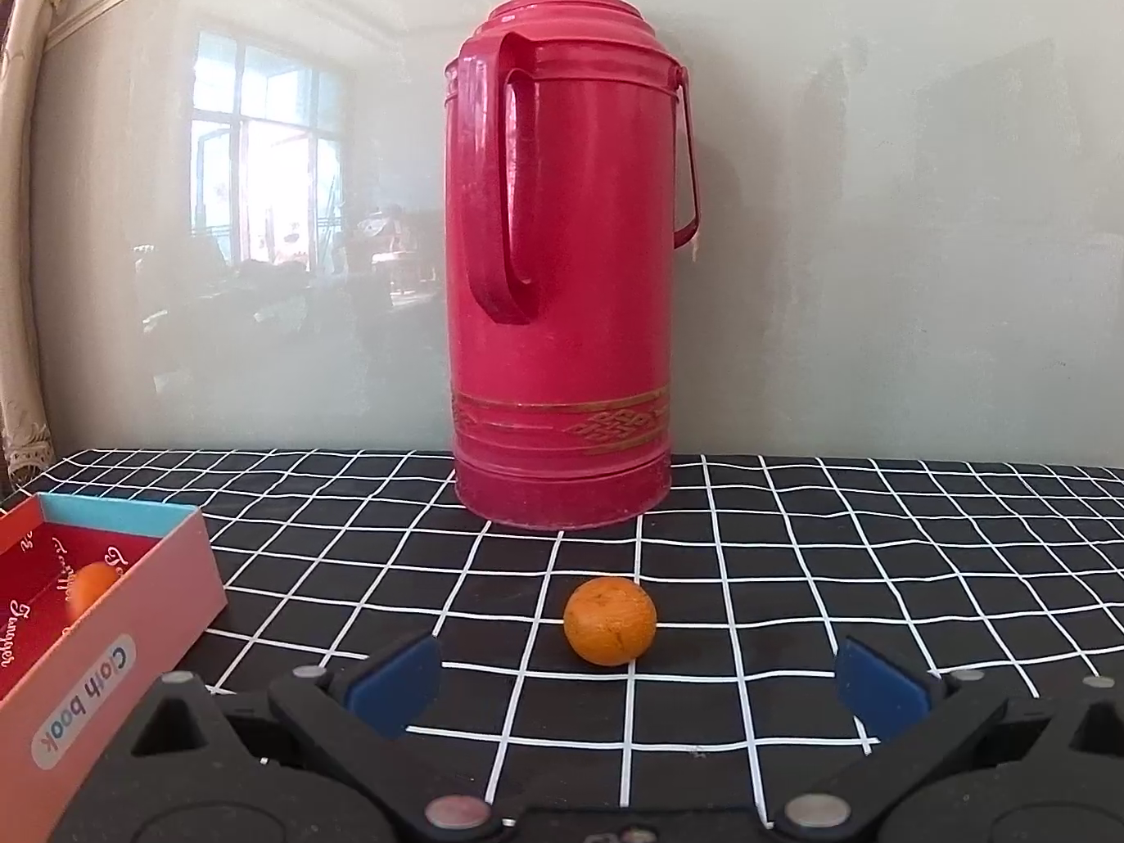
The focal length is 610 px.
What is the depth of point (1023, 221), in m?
0.405
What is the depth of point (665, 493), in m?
0.398
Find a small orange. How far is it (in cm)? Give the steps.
Pixel: (607, 615)
Endpoints: (563, 621), (656, 621)
Apparent size = 656 − 563 = 93 px
True size ≈ 3.7 cm
Distance = focal length × true size ÷ apparent size = 610 × 3.7 ÷ 93 = 24.3 cm
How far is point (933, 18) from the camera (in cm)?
34.0
